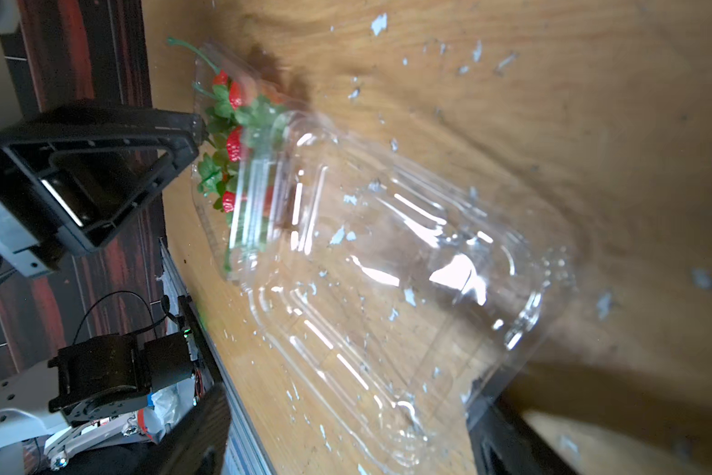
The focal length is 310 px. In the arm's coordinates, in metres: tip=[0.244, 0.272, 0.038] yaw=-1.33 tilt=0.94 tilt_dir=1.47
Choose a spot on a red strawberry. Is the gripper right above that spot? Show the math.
Red strawberry: pixel (232, 143)
Where the gripper would land: (411, 358)
Gap right in the picture ≈ -0.102 m
Gap up in the picture ≈ 0.076 m
Picture right, in the arm's axes = (cos(yaw), sin(yaw)) = (cos(-1.33), sin(-1.33)) = (0.238, -0.971)
Picture up, in the arm's axes = (-sin(yaw), cos(yaw)) = (0.971, 0.238)
Move = gap right · picture right + gap up · picture up = -0.102 · (0.238, -0.971) + 0.076 · (0.971, 0.238) = (0.050, 0.117) m
New position = tip + move = (0.244, 0.272) + (0.050, 0.117) = (0.294, 0.389) m
Distance to move = √(0.050² + 0.117²) = 0.127 m
Lined up (within 0.02 m)? 0.127 ≥ 0.02, so no
